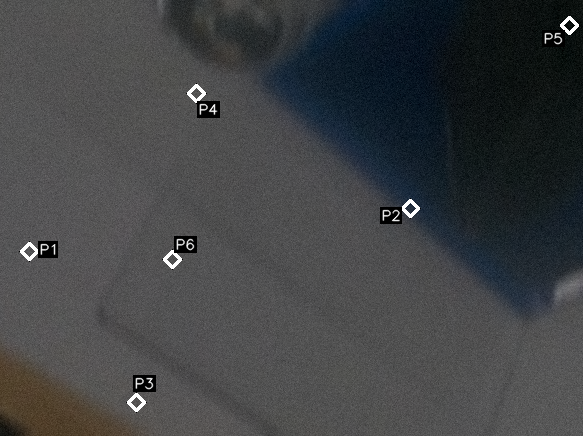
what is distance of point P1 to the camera 35.0 cm
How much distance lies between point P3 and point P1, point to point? 11.1 cm
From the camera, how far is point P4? 27.8 cm
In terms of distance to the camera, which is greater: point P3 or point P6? point P3
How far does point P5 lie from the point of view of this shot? 6.9 cm
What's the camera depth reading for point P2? 27.7 cm
